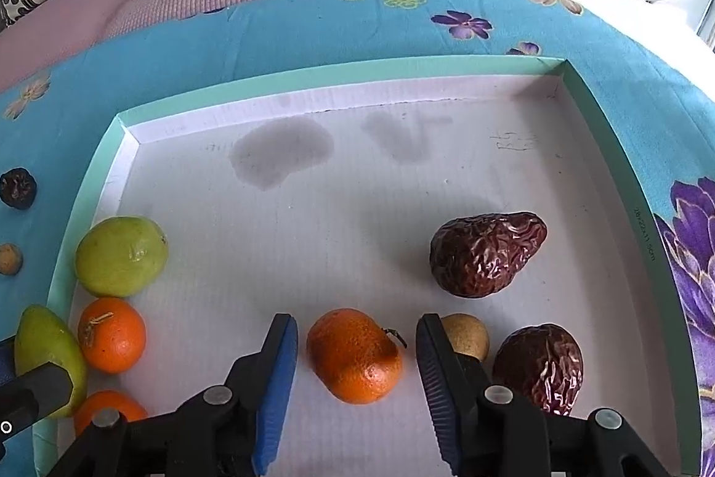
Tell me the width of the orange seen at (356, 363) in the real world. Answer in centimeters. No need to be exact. I'd put it at 4 centimeters.
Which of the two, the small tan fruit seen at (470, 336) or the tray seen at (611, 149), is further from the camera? The tray is more distant.
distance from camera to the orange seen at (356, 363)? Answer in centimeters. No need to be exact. Roughly 12 centimeters.
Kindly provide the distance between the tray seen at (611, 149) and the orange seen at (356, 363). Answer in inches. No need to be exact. Just about 6 inches.
